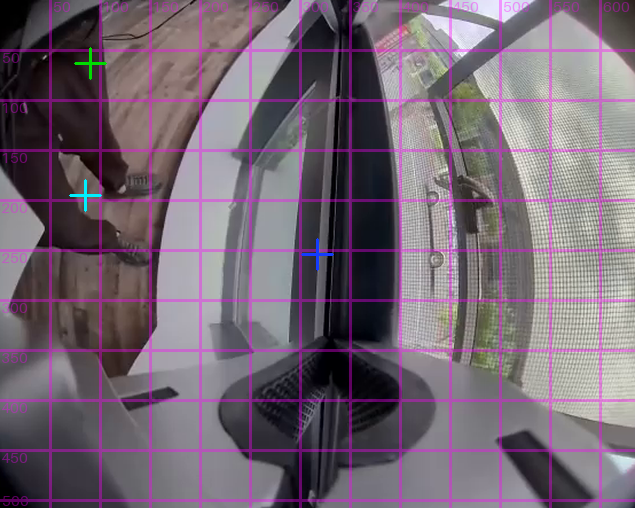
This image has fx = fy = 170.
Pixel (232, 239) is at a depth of 82cm.
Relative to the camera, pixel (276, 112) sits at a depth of 55cm.
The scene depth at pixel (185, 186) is 68cm.
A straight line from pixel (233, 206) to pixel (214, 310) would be 52cm long.
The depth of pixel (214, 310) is 75cm.
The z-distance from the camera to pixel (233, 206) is 83cm.
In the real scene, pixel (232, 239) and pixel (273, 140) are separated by 51cm, point to point.
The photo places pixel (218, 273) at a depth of 78cm.
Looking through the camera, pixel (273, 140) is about 69cm away.
